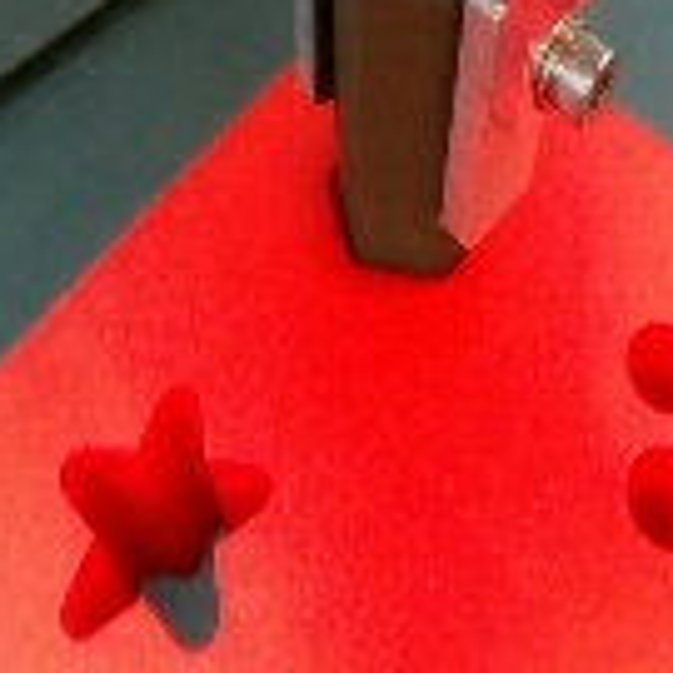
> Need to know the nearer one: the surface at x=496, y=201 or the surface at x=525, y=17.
the surface at x=525, y=17
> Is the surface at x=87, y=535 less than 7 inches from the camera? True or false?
true
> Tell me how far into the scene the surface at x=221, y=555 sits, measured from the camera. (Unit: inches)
5.3 inches
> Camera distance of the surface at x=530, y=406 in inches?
5.6 inches
